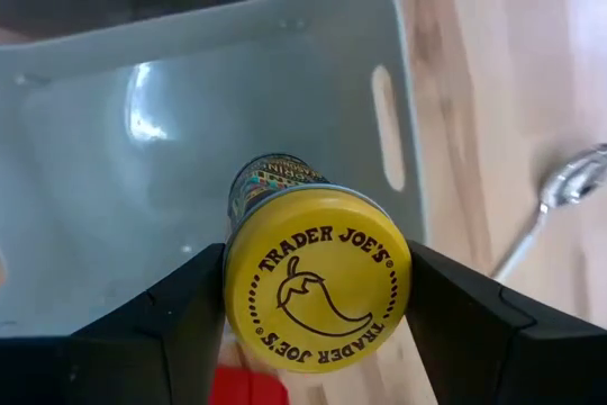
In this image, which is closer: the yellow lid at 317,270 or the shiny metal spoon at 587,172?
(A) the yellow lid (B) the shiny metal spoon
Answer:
A
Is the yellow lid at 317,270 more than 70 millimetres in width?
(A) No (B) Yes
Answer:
A
